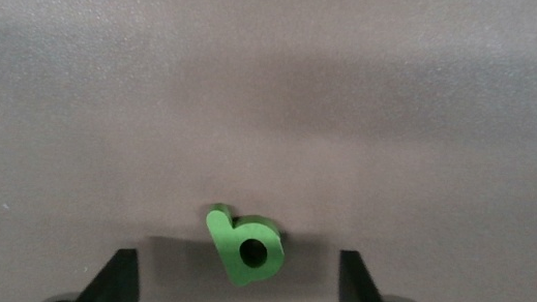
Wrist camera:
[request] in gripper-cam coordinates, is the small green letter at pixel (245, 246) an up move or a down move?
(a) down
(b) up
[reply] (b) up
